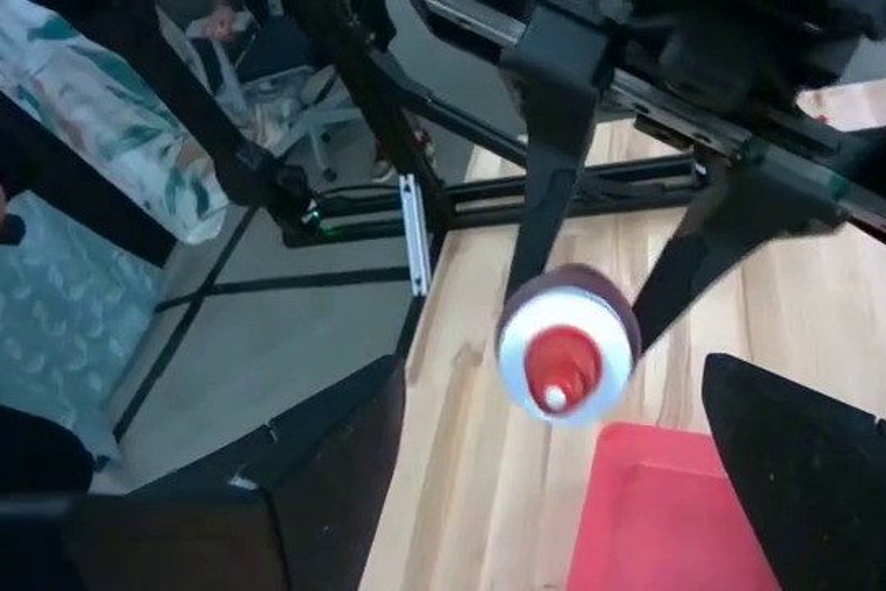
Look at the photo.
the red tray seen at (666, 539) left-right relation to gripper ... Right
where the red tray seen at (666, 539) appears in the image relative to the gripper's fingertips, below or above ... Below
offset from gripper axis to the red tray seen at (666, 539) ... Right: 11 centimeters; down: 28 centimeters
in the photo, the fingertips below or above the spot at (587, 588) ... Above
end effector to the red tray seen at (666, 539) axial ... 24 centimeters
